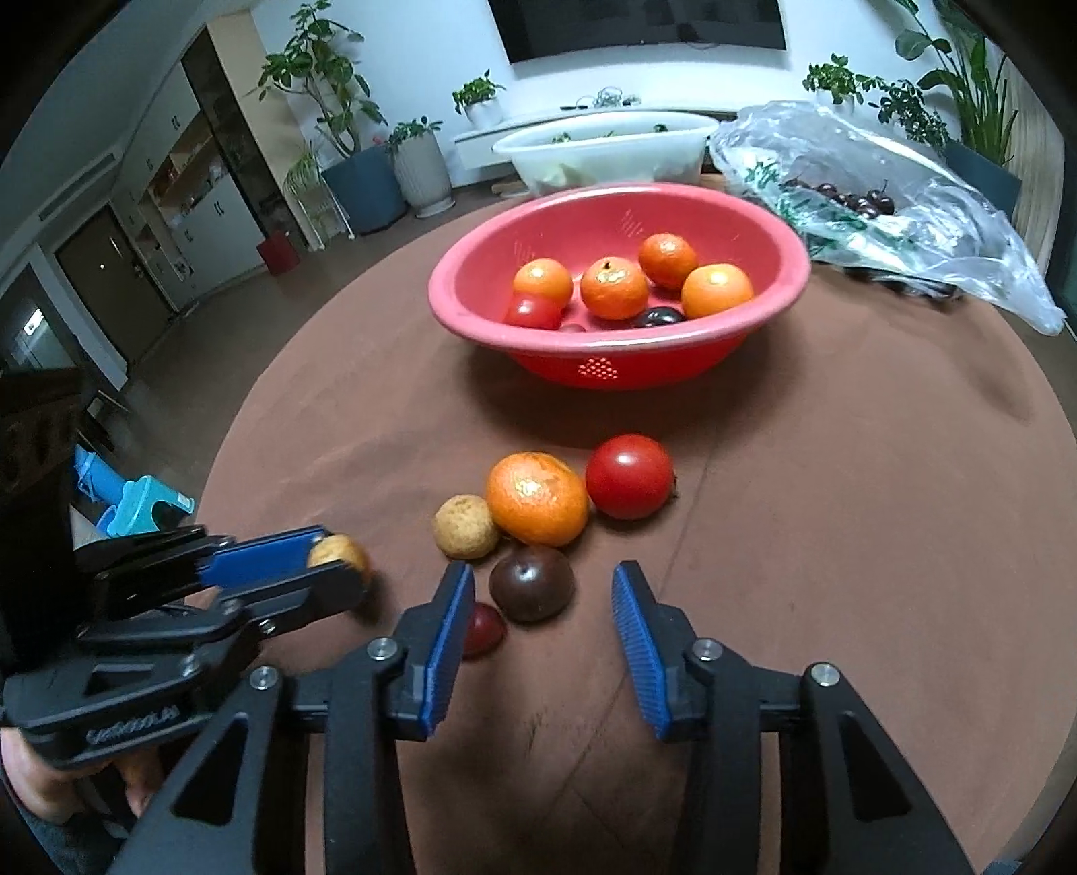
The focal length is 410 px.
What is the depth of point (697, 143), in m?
0.257
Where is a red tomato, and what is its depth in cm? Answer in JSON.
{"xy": [630, 476], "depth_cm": 13.5}
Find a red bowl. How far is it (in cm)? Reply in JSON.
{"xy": [472, 317], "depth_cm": 16.0}
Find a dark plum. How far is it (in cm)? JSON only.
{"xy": [532, 583], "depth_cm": 12.5}
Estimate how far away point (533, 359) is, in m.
0.170
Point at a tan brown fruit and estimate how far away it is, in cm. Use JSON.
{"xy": [338, 552], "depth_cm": 13.7}
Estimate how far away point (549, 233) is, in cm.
24.6
